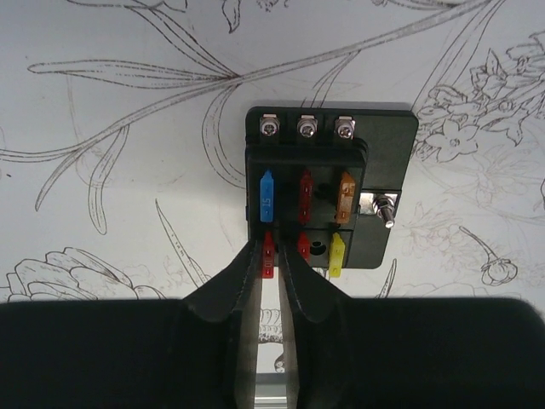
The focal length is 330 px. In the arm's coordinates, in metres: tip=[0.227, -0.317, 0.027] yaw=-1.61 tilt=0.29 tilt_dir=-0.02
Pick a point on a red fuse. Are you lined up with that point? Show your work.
Red fuse: at (305, 185)
Going straight down, the gripper lands at: (258, 245)
Offset right in the image ≈ 0.019 m
Offset up in the image ≈ 0.032 m
Image right, in the arm's axes = (cos(yaw), sin(yaw)) = (cos(-1.61), sin(-1.61)) = (-0.039, -0.999)
Image up, in the arm's axes = (-sin(yaw), cos(yaw)) = (0.999, -0.039)
Move = offset right × image right + offset up × image up = 0.019 × (-0.039, -0.999) + 0.032 × (0.999, -0.039) = (0.031, -0.020) m
Target = tip + move = (0.227, -0.317) + (0.031, -0.020) = (0.258, -0.337) m
Length of the move = √(0.031² + (-0.020)²) = 0.037 m
Lined up (within 0.02 m)? 0.037 ≥ 0.02, so no
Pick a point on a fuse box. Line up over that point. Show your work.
Fuse box: at (326, 168)
Going straight down, the gripper lands at: (258, 245)
Offset right in the image ≈ 0.027 m
Offset up in the image ≈ 0.037 m
Image right, in the arm's axes = (cos(yaw), sin(yaw)) = (cos(-1.61), sin(-1.61)) = (-0.039, -0.999)
Image up, in the arm's axes = (-sin(yaw), cos(yaw)) = (0.999, -0.039)
Move = offset right × image right + offset up × image up = 0.027 × (-0.039, -0.999) + 0.037 × (0.999, -0.039) = (0.036, -0.028) m
Target = tip + move = (0.227, -0.317) + (0.036, -0.028) = (0.263, -0.345) m
Length of the move = √(0.036² + (-0.028)²) = 0.046 m
Already lined up (within 0.02 m)? 0.046 ≥ 0.02, so no
